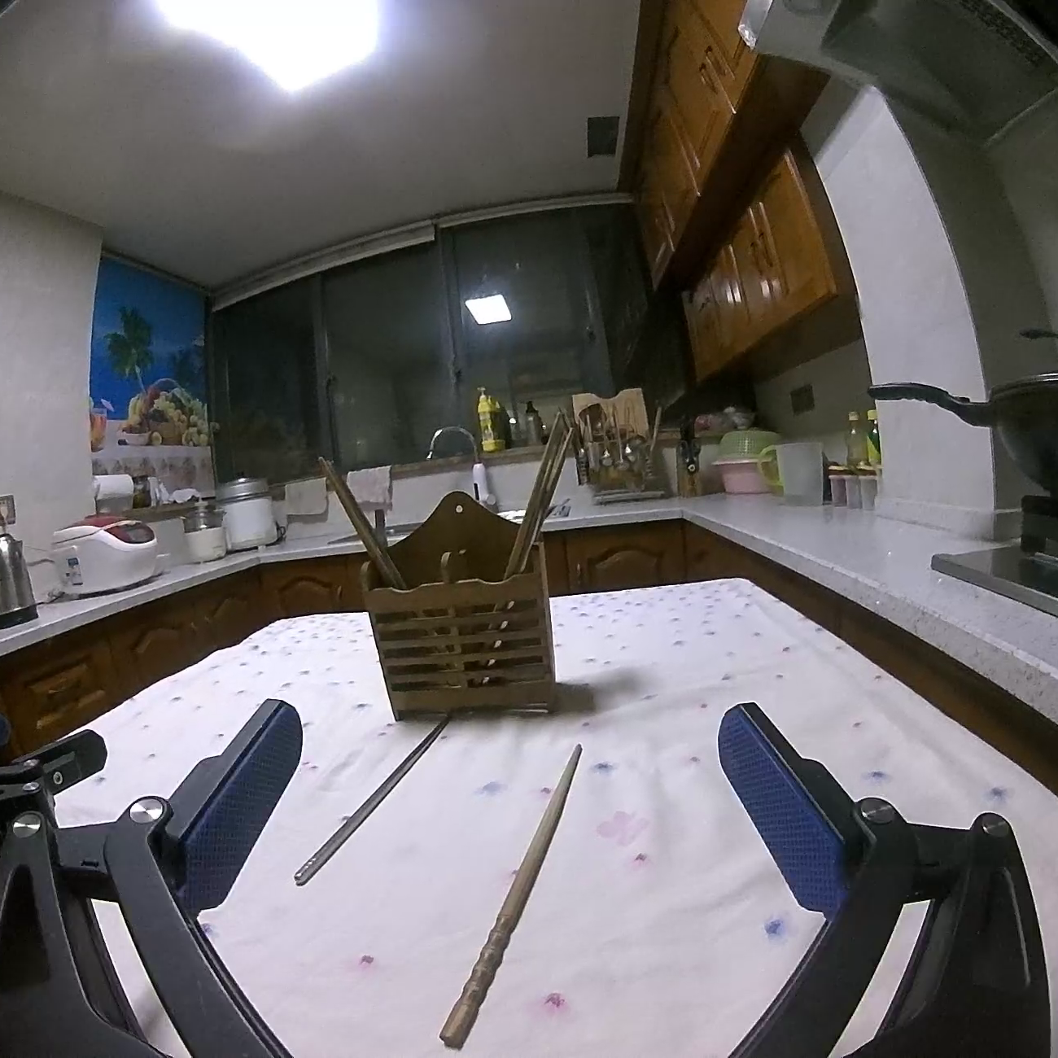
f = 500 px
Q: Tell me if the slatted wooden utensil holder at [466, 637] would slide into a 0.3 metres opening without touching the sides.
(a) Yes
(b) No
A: a
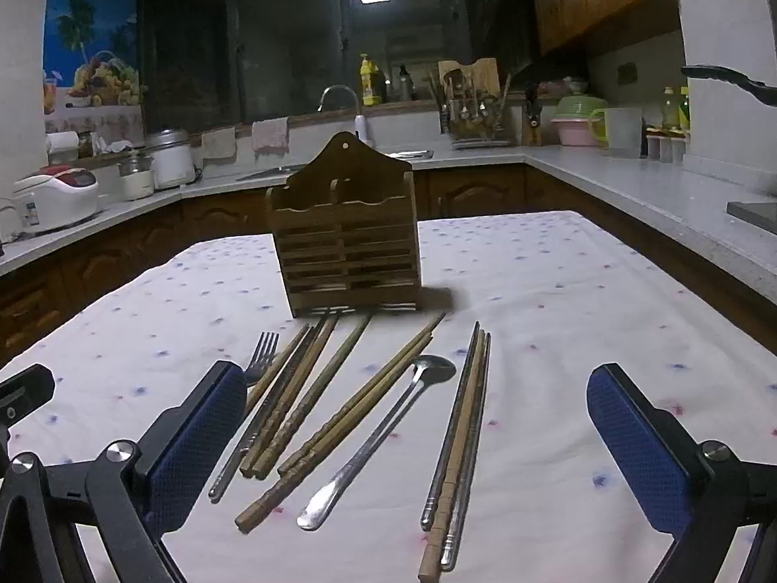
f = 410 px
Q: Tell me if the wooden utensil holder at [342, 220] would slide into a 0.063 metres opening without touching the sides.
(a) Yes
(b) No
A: b
